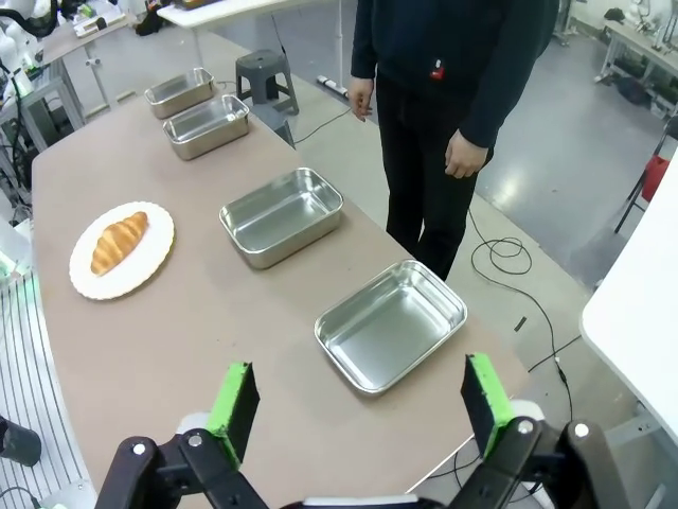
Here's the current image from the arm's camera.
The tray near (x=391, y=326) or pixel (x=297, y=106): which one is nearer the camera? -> The tray near (x=391, y=326).
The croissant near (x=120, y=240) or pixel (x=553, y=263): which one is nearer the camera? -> The croissant near (x=120, y=240).
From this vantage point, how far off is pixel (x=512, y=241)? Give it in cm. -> 173.8 cm.
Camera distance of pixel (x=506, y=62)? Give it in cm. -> 60.7 cm.
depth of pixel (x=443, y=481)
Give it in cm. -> 116.2 cm.
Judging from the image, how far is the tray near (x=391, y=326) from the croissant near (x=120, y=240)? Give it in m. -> 0.485 m.
